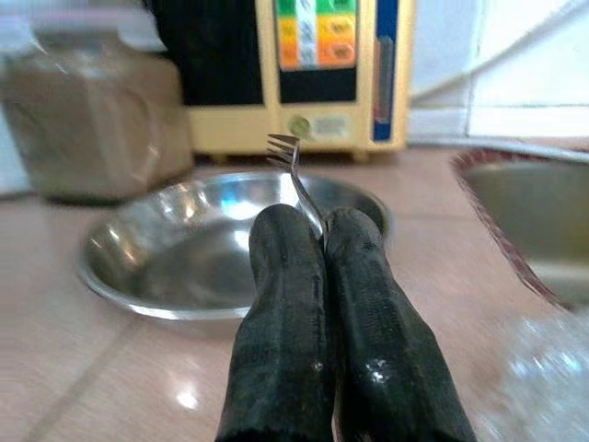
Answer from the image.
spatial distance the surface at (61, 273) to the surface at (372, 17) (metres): 0.306
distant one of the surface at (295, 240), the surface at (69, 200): surface at (69, 200)
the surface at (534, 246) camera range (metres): 0.447
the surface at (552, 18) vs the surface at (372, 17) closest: surface at (372, 17)
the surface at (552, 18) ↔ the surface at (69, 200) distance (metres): 0.551
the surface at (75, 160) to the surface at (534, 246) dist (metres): 0.496
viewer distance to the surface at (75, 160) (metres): 0.295
